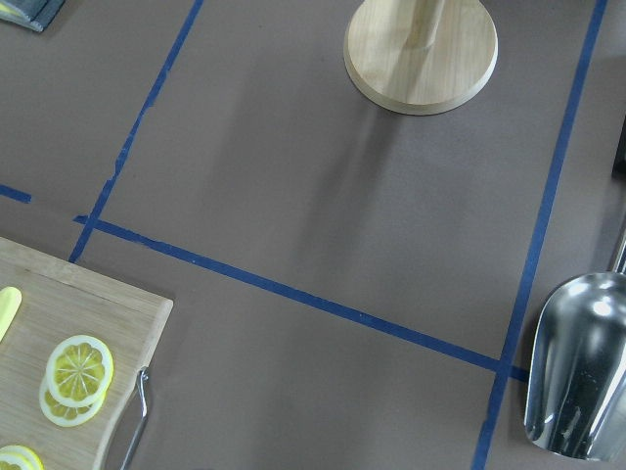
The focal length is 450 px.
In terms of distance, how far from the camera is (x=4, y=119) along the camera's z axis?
47.8 cm

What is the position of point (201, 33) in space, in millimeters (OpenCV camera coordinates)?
(-121, -213, 483)

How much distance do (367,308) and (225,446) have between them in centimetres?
16.7

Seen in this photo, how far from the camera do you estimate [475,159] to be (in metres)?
0.424

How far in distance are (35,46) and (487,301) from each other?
0.540 metres

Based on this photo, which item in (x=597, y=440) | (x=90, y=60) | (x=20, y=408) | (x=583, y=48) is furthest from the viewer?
(x=90, y=60)

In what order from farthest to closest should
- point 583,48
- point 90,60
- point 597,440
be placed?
point 90,60, point 583,48, point 597,440

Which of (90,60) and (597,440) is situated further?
(90,60)

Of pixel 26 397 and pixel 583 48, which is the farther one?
pixel 583 48

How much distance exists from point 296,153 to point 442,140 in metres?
0.140

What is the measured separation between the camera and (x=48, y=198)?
451mm

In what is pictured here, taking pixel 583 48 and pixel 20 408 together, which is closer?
pixel 20 408

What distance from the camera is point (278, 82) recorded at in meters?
0.461

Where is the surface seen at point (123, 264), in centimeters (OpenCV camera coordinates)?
(-18.0, 3.0, 42.7)

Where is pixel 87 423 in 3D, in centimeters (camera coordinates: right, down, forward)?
(-19.0, 16.0, 37.9)

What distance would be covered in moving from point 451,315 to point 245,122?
0.882 feet

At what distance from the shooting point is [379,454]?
370 millimetres

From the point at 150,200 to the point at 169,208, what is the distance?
0.022 m

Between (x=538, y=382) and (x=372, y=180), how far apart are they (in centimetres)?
21.9

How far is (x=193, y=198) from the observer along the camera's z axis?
0.438 metres

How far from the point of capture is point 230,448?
1.247 feet

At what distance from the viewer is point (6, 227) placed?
0.447 m

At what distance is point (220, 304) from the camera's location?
1.347 feet
